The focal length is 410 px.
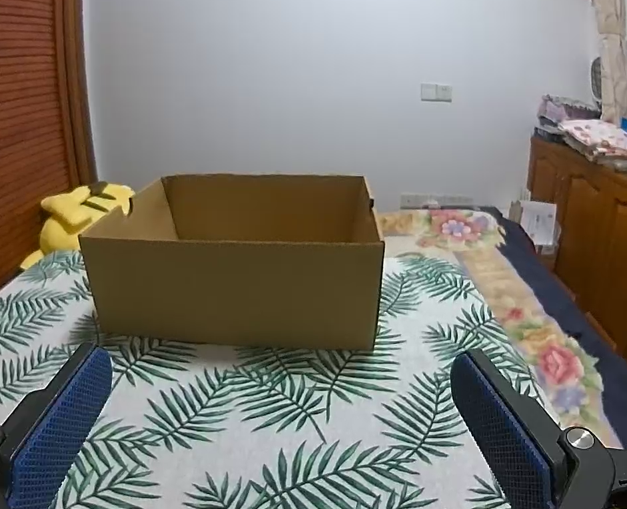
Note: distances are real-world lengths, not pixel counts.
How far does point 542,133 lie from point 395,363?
2.084 meters

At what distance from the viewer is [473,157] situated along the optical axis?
7.014 feet

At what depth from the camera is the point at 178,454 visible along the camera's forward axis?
28.7cm

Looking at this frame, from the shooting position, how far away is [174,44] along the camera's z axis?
6.275 ft

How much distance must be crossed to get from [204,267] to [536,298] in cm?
92.0

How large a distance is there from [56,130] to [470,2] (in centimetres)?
203.8

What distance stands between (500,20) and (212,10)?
1552mm

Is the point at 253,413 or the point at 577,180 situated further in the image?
the point at 577,180

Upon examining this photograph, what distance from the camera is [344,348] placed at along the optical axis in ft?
1.359

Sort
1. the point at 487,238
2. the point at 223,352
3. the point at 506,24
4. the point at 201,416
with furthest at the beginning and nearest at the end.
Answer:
the point at 506,24, the point at 487,238, the point at 223,352, the point at 201,416

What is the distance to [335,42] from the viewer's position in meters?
1.904

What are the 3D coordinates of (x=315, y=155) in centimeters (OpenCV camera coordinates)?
(1.4, -53.3, 217.3)

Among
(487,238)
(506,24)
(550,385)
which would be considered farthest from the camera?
(506,24)

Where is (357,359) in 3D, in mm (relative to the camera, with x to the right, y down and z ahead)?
(45, 106, 404)

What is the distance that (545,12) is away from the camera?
1738mm

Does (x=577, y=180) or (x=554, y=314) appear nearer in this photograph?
(x=554, y=314)

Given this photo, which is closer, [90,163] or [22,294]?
[22,294]

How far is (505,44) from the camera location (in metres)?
1.848

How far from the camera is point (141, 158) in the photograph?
220.1cm

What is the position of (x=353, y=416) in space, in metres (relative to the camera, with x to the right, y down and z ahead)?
(0.036, 0.140, 0.335)

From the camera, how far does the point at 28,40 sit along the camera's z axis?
2.841ft

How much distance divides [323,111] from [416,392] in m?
1.919

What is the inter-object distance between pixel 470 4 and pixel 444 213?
4.093 feet
